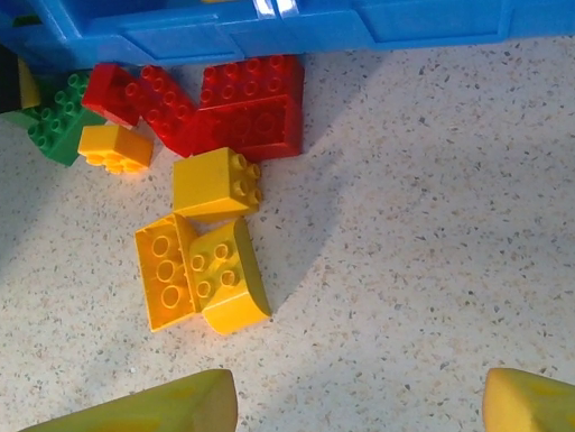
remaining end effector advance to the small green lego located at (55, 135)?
About 246 millimetres.
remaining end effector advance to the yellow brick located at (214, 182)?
About 163 millimetres.
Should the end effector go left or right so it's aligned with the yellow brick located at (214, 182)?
Looks like left.
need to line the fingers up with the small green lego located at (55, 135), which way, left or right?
Left.
